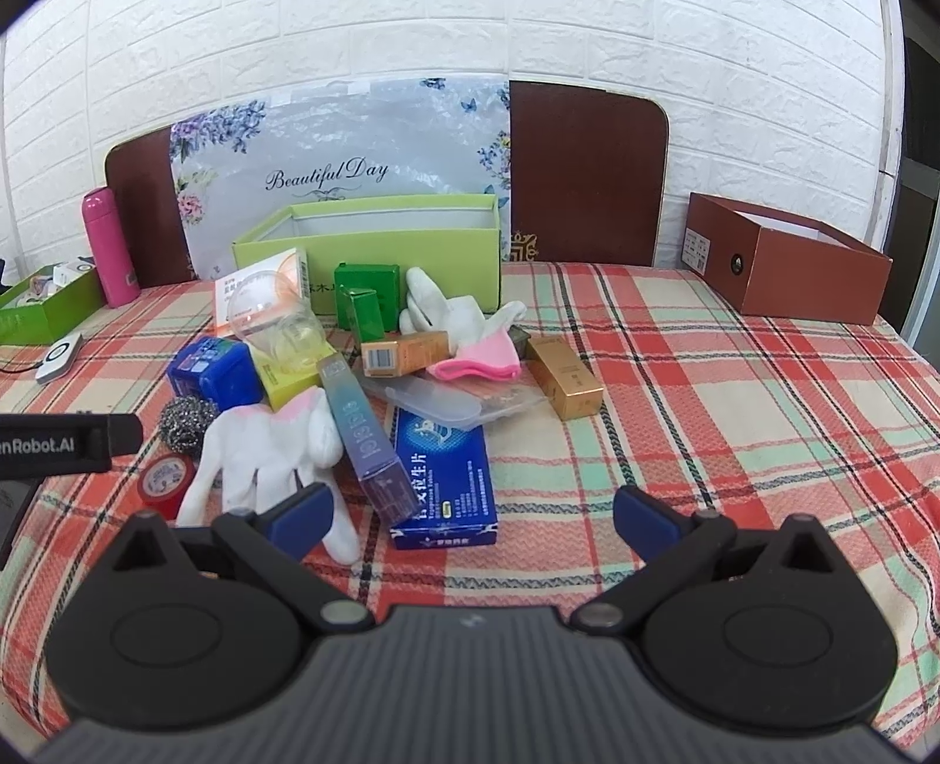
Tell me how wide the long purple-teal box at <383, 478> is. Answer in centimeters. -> From the image, the width of the long purple-teal box at <383, 478> is estimated at 2.2 cm.
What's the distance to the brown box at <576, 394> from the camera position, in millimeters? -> The brown box at <576, 394> has a depth from the camera of 300 mm.
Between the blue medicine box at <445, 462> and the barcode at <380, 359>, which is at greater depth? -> Depth comparison of the blue medicine box at <445, 462> and the barcode at <380, 359>: the farther is the barcode.
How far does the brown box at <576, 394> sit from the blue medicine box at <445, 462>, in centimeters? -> The real-world distance between the blue medicine box at <445, 462> and the brown box at <576, 394> is approximately 10.7 cm.
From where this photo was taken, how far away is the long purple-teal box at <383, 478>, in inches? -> From the viewpoint of this photo, the long purple-teal box at <383, 478> is 7.8 in away.
